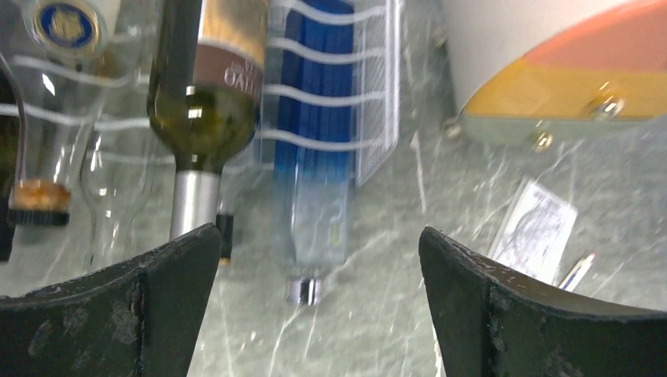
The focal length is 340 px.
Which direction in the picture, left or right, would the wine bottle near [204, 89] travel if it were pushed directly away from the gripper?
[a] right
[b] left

[b] left

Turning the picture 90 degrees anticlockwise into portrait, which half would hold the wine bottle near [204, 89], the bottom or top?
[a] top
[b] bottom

[b] bottom

